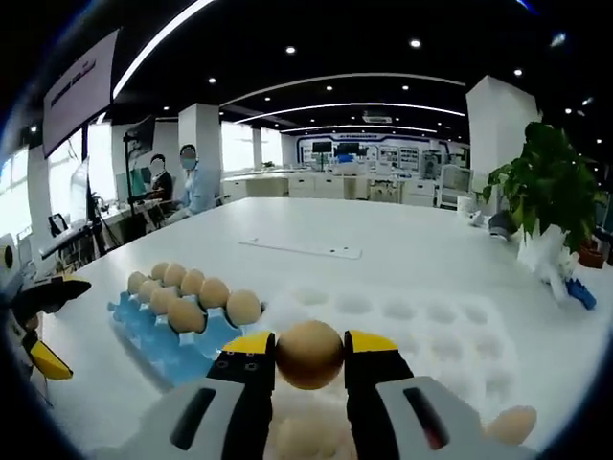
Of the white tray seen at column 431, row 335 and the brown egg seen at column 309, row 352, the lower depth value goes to the brown egg.
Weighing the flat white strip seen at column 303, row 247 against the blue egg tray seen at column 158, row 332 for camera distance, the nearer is the blue egg tray.
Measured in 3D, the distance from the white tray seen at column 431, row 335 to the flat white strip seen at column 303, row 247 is 33.7 centimeters.
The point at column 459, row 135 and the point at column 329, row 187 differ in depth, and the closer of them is the point at column 329, row 187.
